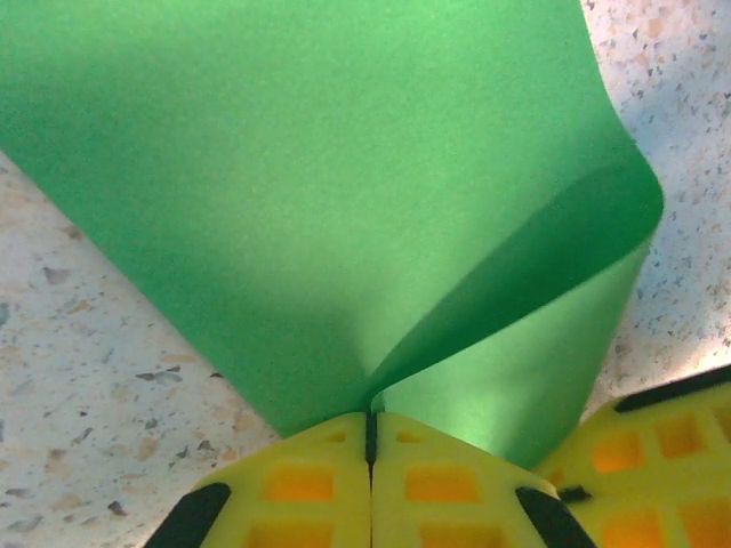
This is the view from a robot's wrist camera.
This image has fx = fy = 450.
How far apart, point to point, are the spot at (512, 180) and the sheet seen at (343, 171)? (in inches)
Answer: Roughly 1.4 inches in a straight line.
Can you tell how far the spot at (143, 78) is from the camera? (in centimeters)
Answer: About 6.2 centimeters.
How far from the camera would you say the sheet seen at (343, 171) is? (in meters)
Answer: Looks like 0.077 meters.
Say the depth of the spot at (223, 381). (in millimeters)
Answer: That's 80 millimeters.
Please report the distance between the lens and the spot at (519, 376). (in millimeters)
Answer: About 98 millimeters.
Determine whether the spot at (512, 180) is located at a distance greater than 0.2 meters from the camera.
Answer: no
